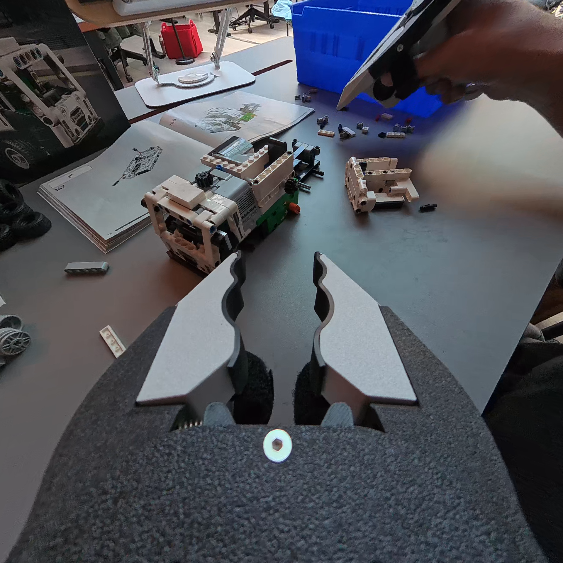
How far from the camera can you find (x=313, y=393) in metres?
0.159

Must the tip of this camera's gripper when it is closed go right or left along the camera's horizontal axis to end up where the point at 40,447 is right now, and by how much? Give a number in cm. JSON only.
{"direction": "left", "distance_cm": 15.3}

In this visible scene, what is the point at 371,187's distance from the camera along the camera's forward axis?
0.264 meters

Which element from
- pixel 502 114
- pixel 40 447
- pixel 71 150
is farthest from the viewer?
pixel 502 114

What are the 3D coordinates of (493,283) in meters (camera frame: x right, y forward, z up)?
(0.178, 0.199, -0.002)

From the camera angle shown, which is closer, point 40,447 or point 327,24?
point 40,447

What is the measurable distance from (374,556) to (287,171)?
0.227 m

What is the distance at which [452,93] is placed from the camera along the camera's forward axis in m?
0.276

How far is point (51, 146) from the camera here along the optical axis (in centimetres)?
31.6

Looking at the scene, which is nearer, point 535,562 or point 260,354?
point 535,562

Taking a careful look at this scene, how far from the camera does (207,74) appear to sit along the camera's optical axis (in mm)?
490

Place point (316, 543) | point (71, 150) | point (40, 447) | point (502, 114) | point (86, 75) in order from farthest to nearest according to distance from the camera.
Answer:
1. point (502, 114)
2. point (71, 150)
3. point (86, 75)
4. point (40, 447)
5. point (316, 543)

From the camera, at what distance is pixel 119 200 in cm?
28.0

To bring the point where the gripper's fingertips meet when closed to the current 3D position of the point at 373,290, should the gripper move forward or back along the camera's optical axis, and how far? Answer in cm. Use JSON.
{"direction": "forward", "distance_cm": 4.9}

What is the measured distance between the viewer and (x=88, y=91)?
317 mm

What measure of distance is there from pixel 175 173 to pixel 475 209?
1.117 feet

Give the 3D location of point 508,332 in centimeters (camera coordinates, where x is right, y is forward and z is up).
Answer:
(16.8, 17.5, -3.8)

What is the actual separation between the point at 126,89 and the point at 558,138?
74.4 centimetres

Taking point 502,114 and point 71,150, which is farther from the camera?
point 502,114

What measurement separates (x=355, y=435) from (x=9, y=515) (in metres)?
0.211

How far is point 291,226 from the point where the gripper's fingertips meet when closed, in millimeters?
106

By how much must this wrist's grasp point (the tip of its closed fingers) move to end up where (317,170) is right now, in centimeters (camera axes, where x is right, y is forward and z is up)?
(4.4, 13.8, 12.2)

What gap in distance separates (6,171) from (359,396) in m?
0.466

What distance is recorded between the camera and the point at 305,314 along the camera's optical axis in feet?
0.629

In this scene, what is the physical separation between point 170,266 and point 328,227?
16.2 centimetres

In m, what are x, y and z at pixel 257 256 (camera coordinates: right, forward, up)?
(-0.023, 0.228, 0.024)

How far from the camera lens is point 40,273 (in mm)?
230
